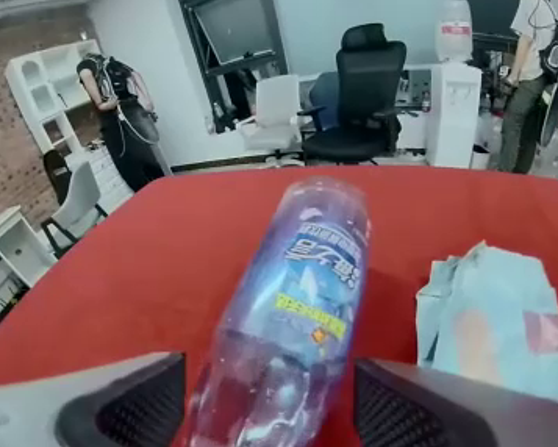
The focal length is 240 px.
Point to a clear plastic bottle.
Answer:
(291, 318)

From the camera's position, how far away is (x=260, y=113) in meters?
2.204

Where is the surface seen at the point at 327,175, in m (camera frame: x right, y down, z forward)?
(0.069, -0.068, 0.334)

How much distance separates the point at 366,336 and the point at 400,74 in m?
1.703

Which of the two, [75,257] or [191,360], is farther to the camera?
[75,257]

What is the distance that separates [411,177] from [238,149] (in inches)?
102.36

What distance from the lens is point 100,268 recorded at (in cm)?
25.8

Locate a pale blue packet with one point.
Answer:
[494,318]

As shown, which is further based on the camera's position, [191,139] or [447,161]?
[191,139]

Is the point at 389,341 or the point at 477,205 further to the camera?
the point at 477,205

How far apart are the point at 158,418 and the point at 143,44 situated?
321.0 cm

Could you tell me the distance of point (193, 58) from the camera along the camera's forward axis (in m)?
2.286

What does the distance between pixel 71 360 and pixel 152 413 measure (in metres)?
0.179

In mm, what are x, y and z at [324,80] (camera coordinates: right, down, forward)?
(410, -1275, 1955)

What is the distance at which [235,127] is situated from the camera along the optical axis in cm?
262.8

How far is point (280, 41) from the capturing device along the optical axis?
2.125m

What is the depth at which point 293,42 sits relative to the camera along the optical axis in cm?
211.7

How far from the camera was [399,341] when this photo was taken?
0.132 meters

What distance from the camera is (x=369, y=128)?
1.611 m
